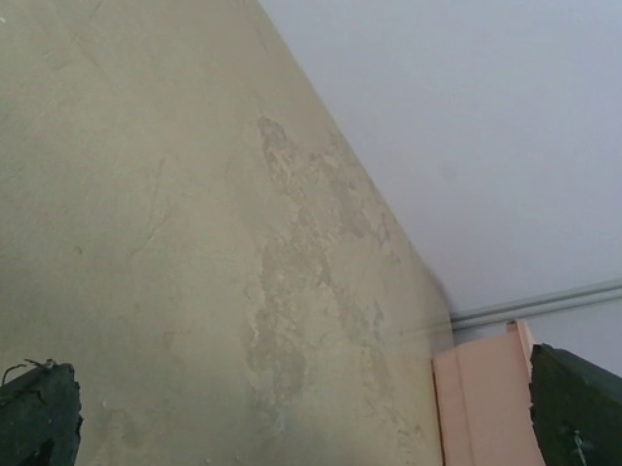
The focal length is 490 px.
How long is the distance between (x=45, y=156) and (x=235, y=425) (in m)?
0.195

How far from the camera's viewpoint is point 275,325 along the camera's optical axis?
0.390 metres

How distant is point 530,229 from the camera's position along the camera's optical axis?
82.9cm

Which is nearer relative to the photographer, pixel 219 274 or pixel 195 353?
pixel 195 353

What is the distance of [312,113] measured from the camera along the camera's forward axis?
0.603 m

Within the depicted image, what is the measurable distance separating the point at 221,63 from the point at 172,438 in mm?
309

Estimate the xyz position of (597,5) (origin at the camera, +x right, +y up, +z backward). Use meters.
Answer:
(0.315, 0.250, -0.535)

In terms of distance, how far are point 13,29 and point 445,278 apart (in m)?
0.841

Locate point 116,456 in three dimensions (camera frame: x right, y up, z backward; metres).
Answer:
(-0.091, -0.104, -0.229)

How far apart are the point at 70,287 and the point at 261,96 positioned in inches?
12.23

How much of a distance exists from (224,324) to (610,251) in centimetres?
78.0

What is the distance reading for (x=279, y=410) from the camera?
36.1 cm

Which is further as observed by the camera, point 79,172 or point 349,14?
point 349,14

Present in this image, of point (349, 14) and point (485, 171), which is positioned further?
point (485, 171)

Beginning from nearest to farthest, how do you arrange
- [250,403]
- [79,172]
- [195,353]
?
1. [79,172]
2. [195,353]
3. [250,403]

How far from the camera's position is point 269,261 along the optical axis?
0.408 metres

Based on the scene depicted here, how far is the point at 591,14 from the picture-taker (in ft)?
1.782

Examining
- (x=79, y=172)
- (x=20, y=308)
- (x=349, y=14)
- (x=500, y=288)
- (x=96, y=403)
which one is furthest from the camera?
(x=500, y=288)

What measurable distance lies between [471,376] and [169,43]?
596 mm

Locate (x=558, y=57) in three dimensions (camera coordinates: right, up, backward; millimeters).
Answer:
(297, 211, -586)

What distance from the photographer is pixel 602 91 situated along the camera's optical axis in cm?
61.7

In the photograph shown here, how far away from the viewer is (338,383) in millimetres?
461

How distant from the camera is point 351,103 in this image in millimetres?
654
